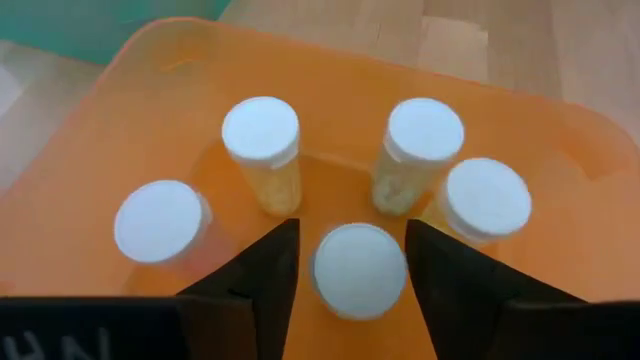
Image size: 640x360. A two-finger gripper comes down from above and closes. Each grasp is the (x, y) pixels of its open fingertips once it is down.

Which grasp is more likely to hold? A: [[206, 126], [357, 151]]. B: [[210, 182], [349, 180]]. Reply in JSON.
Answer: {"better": "A", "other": "blocked"}

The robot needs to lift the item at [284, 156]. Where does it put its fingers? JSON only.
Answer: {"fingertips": [[250, 94], [331, 210]]}

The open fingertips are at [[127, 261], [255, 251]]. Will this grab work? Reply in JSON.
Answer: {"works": true}

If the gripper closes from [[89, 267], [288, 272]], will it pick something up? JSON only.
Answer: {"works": true}

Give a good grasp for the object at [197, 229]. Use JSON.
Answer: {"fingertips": [[189, 335], [196, 177]]}

